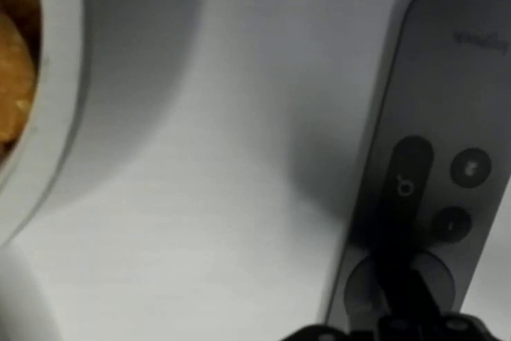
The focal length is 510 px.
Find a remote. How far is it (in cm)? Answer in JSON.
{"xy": [475, 53], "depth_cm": 15.0}
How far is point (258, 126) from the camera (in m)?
0.163
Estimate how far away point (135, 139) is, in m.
0.165
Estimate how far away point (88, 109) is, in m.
0.161
